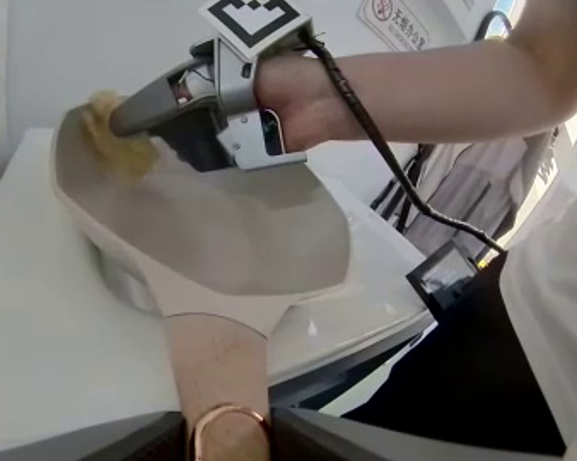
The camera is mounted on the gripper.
How distant is the white bench at <21, 338> from point <40, 419>, in inches?
1.9 in
Which one's nearer, the white bench at <21, 338> or point <395, 116>?
the white bench at <21, 338>
Distance from point <255, 134> to point <19, 142>, in inches?
15.4 in
What's the distance to point <147, 132> from the camera position, in inches?
8.8 in
